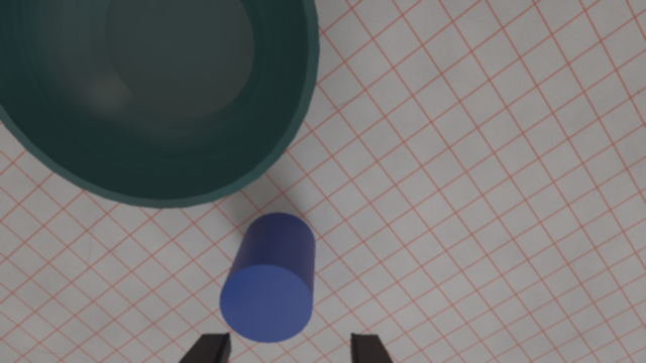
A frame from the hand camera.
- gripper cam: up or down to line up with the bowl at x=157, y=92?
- Up, in the camera frame.
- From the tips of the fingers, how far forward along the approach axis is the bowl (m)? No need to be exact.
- 0.05 m more.
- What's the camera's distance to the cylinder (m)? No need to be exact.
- 0.12 m from the camera.
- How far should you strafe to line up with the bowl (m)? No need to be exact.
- Should be 0.05 m to the left.
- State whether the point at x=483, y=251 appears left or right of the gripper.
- Right, no doubt.
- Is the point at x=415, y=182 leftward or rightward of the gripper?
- Looks like right.
